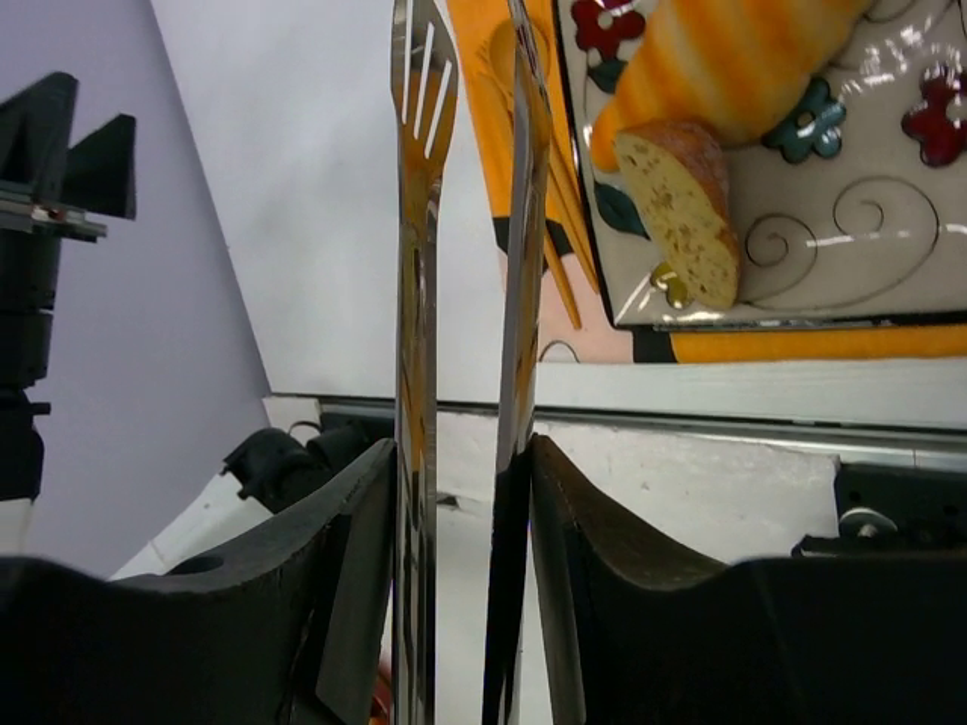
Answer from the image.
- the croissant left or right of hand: right
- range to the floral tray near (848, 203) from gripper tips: 22 cm
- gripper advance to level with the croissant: 17 cm
